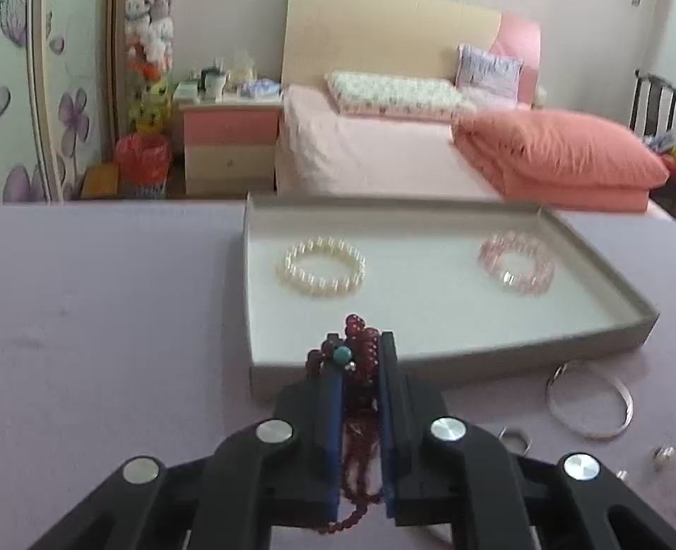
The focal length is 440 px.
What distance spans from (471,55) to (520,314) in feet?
6.895

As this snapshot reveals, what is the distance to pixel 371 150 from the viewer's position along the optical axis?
4.772 feet

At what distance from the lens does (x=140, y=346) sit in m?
0.270

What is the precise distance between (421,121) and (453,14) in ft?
2.456

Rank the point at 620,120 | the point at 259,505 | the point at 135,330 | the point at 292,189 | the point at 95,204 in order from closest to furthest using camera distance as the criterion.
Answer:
the point at 259,505 → the point at 135,330 → the point at 95,204 → the point at 292,189 → the point at 620,120

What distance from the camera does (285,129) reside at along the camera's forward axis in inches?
68.64

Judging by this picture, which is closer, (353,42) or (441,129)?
(441,129)

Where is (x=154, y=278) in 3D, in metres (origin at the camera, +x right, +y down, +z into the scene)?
(-0.148, 0.005, 0.329)

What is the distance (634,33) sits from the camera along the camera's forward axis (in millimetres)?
2202

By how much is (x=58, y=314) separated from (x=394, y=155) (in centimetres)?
131.8

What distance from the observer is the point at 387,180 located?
1.280 m

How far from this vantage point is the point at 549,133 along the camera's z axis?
1.220 m

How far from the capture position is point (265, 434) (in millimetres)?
76

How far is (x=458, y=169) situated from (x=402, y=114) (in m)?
0.501

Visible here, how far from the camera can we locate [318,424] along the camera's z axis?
8.1 cm

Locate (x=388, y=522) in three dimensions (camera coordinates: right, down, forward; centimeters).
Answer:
(2.4, 12.5, 19.3)

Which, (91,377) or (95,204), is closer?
(91,377)

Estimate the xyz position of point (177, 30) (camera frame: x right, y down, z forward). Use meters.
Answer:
(-0.809, -1.182, 1.788)

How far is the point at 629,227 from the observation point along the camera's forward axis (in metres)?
0.518

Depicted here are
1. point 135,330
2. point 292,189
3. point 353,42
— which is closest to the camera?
point 135,330

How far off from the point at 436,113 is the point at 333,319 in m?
1.714

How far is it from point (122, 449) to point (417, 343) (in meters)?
0.205
